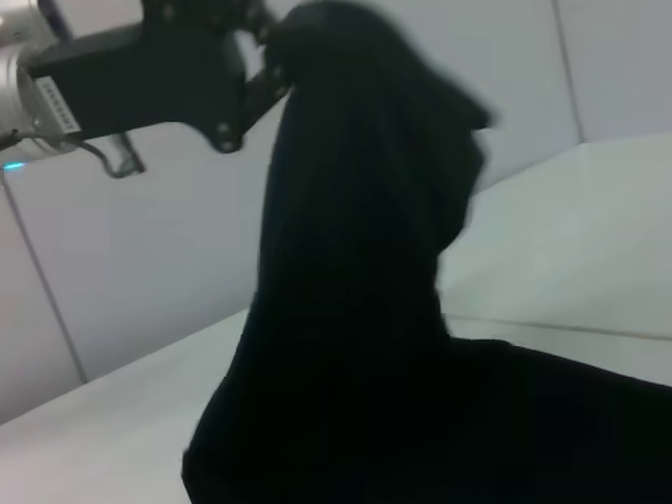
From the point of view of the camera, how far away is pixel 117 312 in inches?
35.02

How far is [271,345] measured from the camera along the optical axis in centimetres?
48.8

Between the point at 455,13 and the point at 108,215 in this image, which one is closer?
the point at 108,215

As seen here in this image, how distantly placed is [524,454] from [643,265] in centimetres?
29.3

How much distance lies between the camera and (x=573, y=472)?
384mm

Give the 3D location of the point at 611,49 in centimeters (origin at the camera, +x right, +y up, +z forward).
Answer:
(38.4, 28.1, 111.8)

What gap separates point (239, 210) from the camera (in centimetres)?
95.2

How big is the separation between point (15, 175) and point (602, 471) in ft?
2.168

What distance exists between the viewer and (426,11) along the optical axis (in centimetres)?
106.0

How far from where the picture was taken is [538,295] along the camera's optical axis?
0.654 metres

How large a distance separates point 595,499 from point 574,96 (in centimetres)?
93.6

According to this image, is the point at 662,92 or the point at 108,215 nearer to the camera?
the point at 108,215

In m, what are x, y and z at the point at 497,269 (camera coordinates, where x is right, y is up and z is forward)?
(0.153, -0.017, 0.754)

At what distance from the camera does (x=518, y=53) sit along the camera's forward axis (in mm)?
1146

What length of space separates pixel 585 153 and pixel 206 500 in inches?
33.74

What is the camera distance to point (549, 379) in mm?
476

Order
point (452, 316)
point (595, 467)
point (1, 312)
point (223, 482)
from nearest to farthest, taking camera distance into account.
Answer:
point (595, 467) < point (223, 482) < point (452, 316) < point (1, 312)

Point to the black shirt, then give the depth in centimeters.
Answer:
[366,352], 50.5 centimeters
